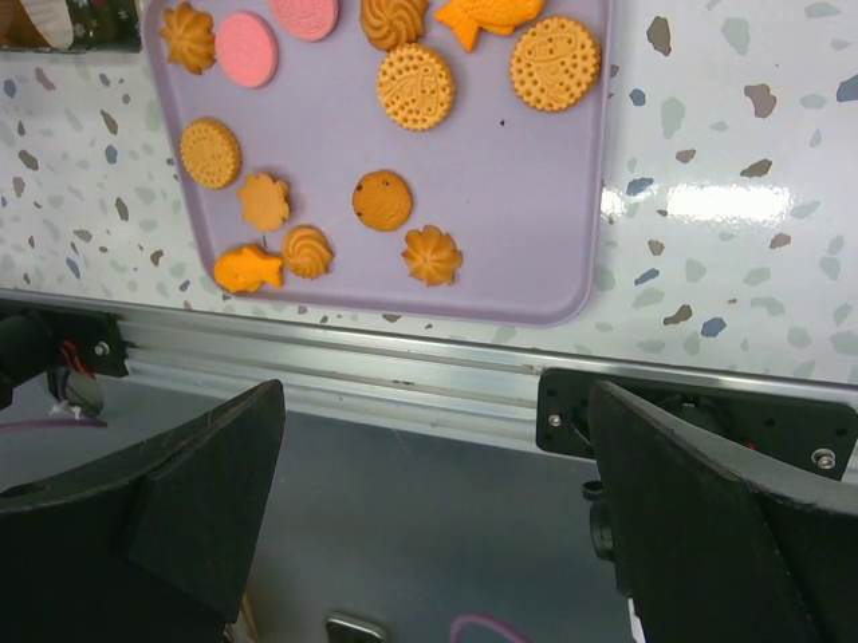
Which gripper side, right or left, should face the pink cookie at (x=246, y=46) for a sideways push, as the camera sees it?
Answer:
left
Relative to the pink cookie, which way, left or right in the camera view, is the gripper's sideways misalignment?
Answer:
right
